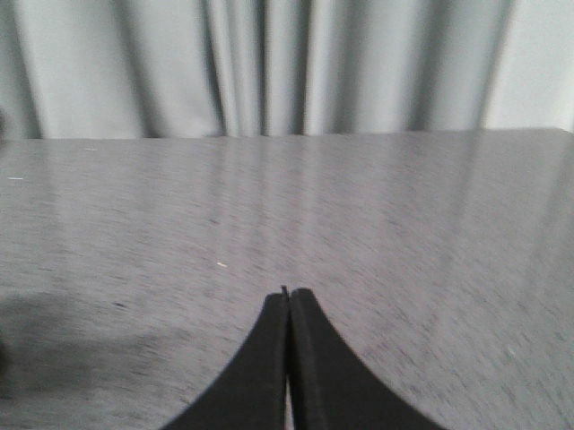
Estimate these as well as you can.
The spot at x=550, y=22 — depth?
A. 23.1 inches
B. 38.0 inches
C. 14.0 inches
A
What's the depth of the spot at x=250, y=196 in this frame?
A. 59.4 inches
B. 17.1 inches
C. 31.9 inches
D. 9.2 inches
B
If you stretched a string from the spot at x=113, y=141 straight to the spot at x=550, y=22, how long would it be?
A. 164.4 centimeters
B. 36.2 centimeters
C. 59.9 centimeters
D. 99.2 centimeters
C
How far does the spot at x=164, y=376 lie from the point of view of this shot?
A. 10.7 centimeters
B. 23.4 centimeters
B
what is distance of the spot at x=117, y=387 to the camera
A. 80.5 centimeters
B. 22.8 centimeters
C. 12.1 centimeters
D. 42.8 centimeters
B
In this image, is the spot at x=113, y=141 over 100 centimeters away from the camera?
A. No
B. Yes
A
